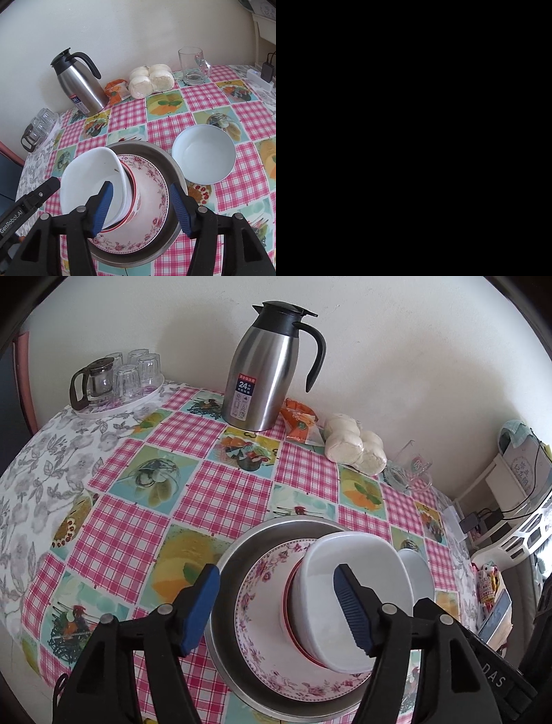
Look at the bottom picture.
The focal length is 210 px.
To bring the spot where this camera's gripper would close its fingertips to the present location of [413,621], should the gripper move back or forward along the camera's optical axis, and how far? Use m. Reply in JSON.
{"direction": "back", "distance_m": 0.062}

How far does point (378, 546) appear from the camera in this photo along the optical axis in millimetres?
172

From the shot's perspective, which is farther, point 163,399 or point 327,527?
point 163,399

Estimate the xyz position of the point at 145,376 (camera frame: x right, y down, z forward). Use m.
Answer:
(-0.319, -0.339, 0.367)

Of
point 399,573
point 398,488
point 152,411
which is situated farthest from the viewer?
point 398,488

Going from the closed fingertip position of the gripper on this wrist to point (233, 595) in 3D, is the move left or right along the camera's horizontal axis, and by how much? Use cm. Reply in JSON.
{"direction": "left", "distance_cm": 3.8}

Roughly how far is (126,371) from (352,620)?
1.825 feet

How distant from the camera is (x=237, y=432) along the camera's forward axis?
0.41 meters

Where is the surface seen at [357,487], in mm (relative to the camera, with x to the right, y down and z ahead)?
(171, -54, 415)

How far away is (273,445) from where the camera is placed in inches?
16.26

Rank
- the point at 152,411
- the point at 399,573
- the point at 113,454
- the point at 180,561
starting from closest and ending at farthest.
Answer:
the point at 399,573, the point at 180,561, the point at 113,454, the point at 152,411

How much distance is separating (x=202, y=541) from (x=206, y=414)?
303 millimetres

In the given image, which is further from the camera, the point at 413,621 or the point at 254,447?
the point at 254,447

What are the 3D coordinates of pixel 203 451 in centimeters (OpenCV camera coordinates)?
(-12.5, -10.7, 34.4)

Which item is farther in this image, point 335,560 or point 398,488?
point 398,488

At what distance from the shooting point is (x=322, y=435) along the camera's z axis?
44.8 centimetres

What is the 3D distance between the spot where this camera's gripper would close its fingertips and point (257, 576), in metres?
0.09

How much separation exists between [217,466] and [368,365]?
0.44m

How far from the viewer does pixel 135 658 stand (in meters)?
0.15

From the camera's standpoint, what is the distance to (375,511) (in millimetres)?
394

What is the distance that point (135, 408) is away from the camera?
0.37 m

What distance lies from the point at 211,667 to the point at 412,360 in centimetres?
71.0

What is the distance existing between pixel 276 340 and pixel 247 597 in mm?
392

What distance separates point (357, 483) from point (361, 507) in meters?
0.07

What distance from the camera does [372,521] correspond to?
0.38m

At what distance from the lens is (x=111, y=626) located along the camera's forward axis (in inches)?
2.17

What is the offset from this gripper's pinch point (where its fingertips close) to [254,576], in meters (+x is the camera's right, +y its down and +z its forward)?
(-0.020, 0.029, 0.075)
